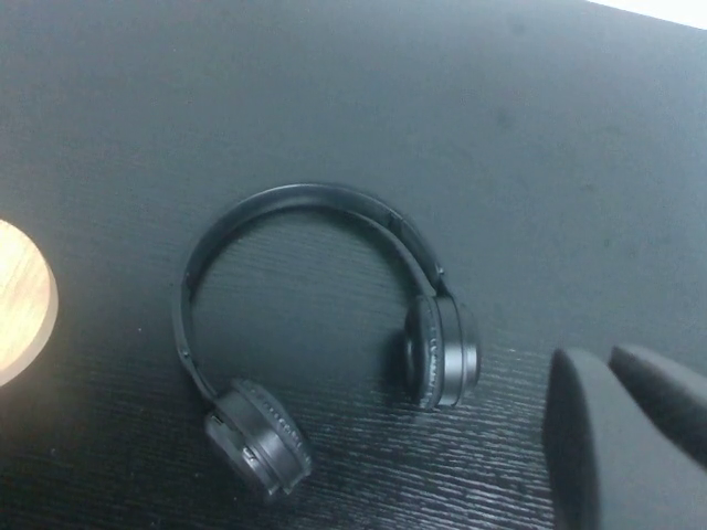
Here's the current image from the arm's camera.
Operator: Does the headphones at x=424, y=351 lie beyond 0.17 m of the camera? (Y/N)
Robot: Y
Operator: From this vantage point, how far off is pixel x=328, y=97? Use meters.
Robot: 0.520 m
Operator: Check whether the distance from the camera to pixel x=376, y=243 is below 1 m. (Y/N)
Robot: Y
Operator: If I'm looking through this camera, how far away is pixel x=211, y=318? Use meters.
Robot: 0.437 m
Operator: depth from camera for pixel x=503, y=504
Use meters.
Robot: 0.417 m
